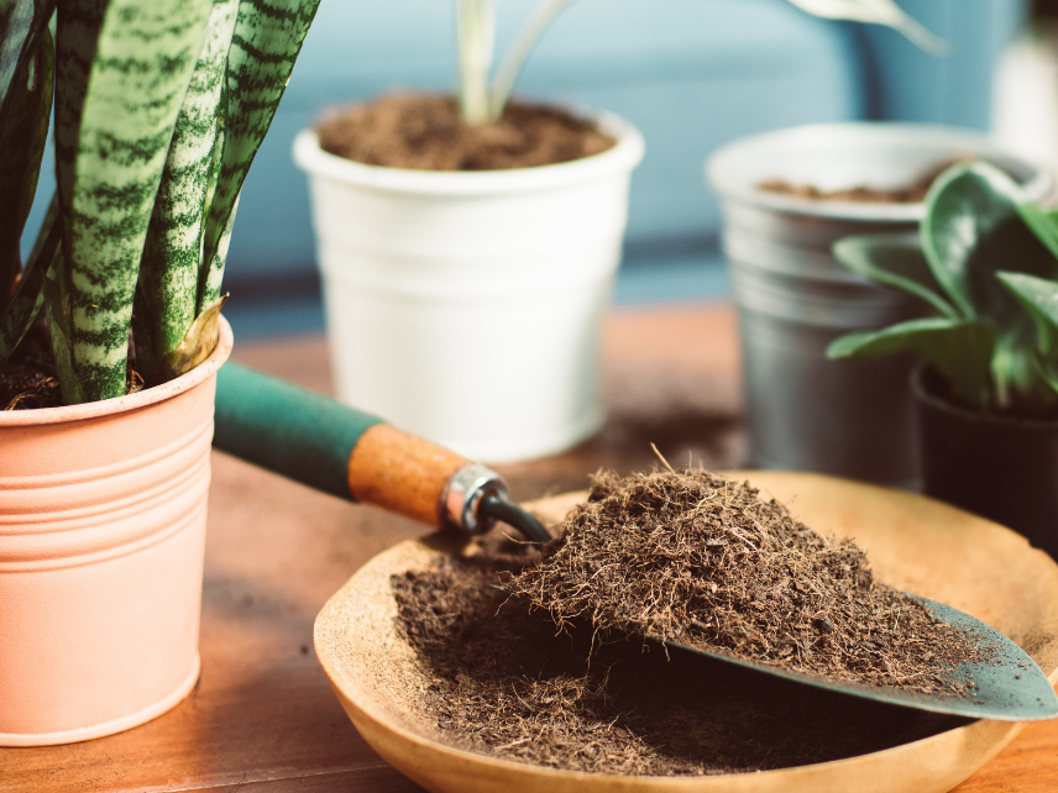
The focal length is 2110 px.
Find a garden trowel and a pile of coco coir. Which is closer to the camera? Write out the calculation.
Garden trowel: at (481, 503), depth ≈ 68.3 cm
Pile of coco coir: at (676, 587), depth ≈ 61.0 cm
Compare the depths: 61.0 < 68.3
Closer: pile of coco coir
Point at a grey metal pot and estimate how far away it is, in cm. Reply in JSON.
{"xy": [826, 289], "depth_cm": 81.6}
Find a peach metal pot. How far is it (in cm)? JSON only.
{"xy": [30, 555], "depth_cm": 61.2}
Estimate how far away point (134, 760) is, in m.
0.628
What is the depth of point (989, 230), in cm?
74.3
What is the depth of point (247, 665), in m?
0.686
